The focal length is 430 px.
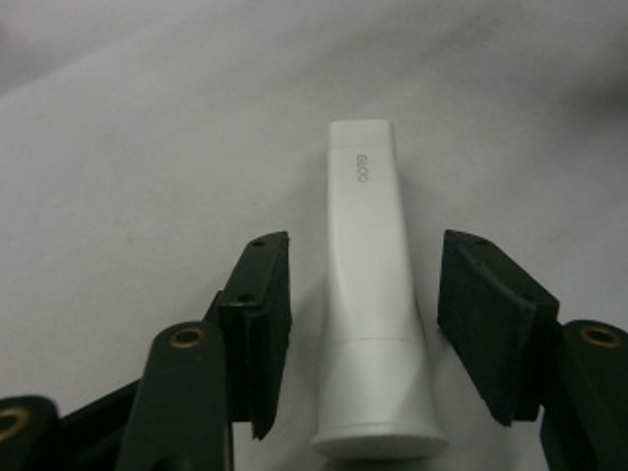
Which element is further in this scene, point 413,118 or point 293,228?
point 413,118

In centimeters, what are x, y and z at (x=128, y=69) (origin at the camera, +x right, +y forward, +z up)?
(-8.1, 18.8, 7.2)

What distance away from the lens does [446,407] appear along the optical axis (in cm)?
10.3

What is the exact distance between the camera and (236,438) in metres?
0.100

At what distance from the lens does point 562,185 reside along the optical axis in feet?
0.454

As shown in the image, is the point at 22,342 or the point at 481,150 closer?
the point at 22,342

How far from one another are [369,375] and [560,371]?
0.111ft

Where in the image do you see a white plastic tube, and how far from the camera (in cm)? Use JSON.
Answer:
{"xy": [369, 285], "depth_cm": 9.6}

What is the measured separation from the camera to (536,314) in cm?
6.6

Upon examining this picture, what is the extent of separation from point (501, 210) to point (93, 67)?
180 mm

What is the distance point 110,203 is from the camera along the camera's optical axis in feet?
0.478

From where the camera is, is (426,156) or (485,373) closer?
(485,373)

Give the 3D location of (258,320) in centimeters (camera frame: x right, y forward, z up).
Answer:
(-0.9, 7.0, -1.4)

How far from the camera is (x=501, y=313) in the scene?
2.86 inches

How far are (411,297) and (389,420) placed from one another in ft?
0.093

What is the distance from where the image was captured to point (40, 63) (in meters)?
0.194

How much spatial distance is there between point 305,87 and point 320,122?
2.3 cm

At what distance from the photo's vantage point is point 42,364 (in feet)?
0.380
